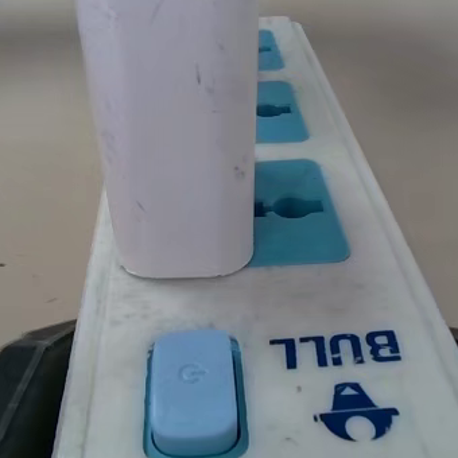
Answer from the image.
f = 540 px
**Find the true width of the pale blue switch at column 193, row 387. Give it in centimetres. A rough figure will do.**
1 cm

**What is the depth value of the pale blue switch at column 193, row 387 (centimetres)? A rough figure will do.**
7 cm

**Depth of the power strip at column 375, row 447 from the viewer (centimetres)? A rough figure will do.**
6 cm

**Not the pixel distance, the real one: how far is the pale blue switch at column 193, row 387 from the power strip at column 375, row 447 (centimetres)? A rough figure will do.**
2 cm

